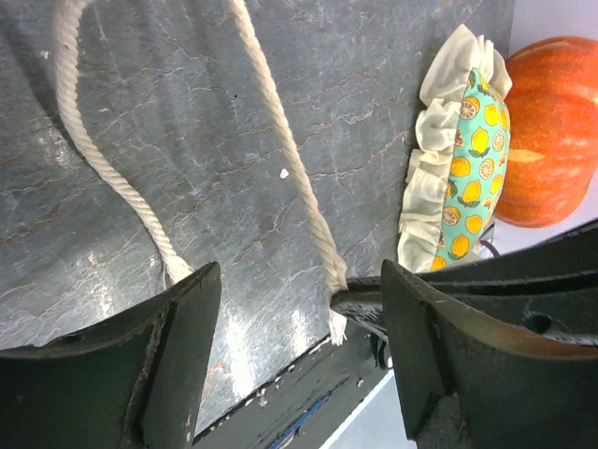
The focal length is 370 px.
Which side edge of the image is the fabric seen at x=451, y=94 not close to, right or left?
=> Left
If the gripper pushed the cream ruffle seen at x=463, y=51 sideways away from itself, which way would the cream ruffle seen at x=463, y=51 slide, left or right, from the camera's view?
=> Right
